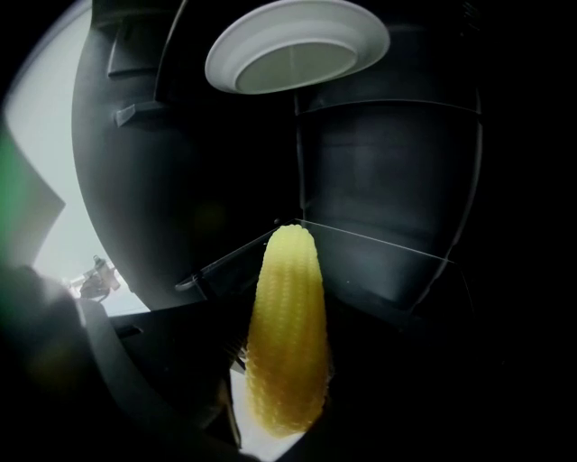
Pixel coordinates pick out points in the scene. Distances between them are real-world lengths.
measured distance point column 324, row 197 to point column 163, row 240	25.9cm
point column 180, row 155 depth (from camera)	11.4cm
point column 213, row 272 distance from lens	17.5cm
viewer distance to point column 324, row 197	25.4cm
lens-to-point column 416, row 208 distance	16.5cm
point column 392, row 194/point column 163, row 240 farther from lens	point column 392, row 194
